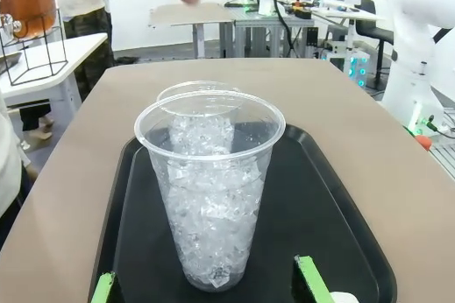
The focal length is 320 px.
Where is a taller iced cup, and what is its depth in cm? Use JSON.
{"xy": [211, 200], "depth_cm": 18.8}
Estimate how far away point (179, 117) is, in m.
0.22
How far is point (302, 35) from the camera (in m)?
2.20
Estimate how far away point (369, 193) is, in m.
0.36
